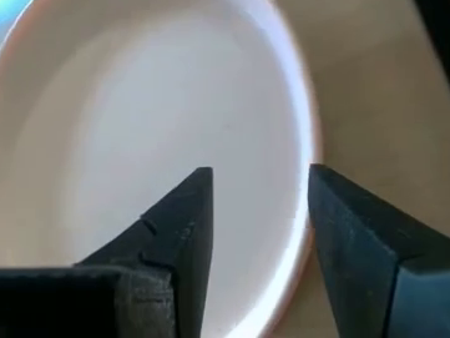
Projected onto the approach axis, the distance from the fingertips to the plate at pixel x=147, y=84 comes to 9.3 centimetres.
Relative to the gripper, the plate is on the left.
